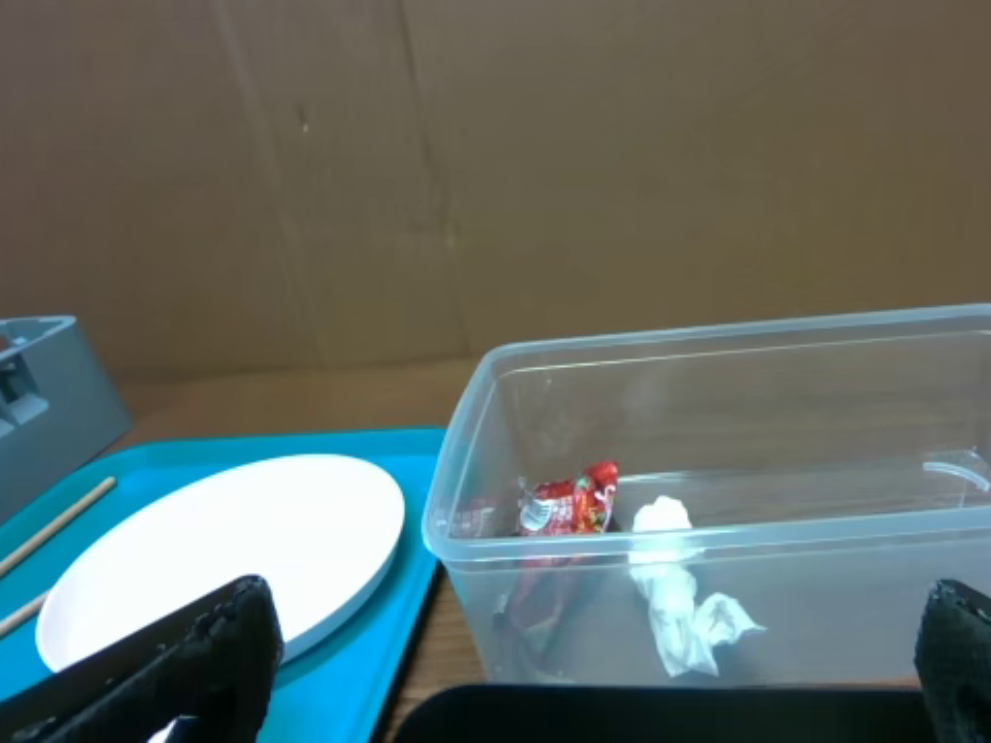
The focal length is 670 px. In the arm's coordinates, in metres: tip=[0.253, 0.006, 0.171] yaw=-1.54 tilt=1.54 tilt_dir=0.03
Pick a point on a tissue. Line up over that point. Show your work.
Tissue: at (694, 628)
Where the gripper would land: below the picture
Gap right in the picture ≈ 0.026 m
Gap up in the picture ≈ 0.132 m
Picture right, in the arm's axes = (cos(yaw), sin(yaw)) = (cos(-1.54), sin(-1.54)) = (0.031, -1.000)
Picture up, in the arm's axes = (-sin(yaw), cos(yaw)) = (1.000, 0.031)
Move = gap right × picture right + gap up × picture up = 0.026 × (0.031, -1.000) + 0.132 × (1.000, 0.031) = (0.133, -0.022) m
New position = tip + move = (0.253, 0.006) + (0.133, -0.022) = (0.386, -0.016) m
Length of the move = √(0.133² + (-0.022)²) = 0.135 m
Lined up already (within 0.02 m)? 0.135 ≥ 0.02, so no
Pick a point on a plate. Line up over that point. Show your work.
Plate: at (292, 519)
Where the gripper would land: below the picture
Gap right in the picture ≈ -0.213 m
Gap up in the picture ≈ 0.268 m
Picture right, in the arm's axes = (cos(yaw), sin(yaw)) = (cos(-1.54), sin(-1.54)) = (0.031, -1.000)
Picture up, in the arm's axes = (-sin(yaw), cos(yaw)) = (1.000, 0.031)
Move = gap right × picture right + gap up × picture up = -0.213 × (0.031, -1.000) + 0.268 × (1.000, 0.031) = (0.261, 0.221) m
New position = tip + move = (0.253, 0.006) + (0.261, 0.221) = (0.514, 0.227) m
Length of the move = √(0.261² + 0.221²) = 0.342 m
Lined up already (within 0.02 m)? 0.342 ≥ 0.02, so no
